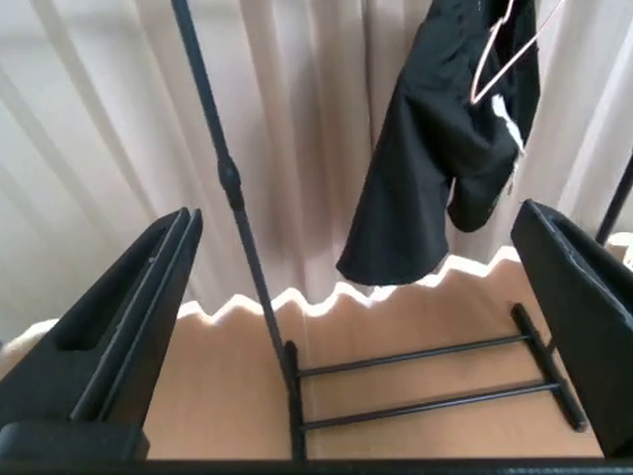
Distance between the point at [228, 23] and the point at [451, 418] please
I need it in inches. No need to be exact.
46
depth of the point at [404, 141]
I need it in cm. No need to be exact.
55
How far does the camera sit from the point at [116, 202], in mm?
1219
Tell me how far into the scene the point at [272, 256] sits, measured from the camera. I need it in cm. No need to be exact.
141
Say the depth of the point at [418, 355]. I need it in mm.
1352
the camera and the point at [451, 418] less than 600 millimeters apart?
No
